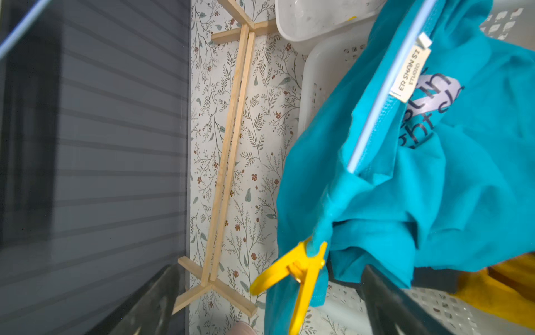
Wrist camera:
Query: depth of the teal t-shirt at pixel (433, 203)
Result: 0.124m
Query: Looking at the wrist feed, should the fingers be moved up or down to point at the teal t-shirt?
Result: Up
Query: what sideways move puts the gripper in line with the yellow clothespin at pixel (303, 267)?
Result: Right by 0.020m
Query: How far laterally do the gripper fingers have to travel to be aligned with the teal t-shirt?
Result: Right by 0.110m
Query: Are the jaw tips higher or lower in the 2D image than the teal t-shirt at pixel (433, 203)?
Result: Lower
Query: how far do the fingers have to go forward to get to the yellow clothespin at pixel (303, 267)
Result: 0.008m
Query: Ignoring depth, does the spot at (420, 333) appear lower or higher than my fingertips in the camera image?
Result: Lower
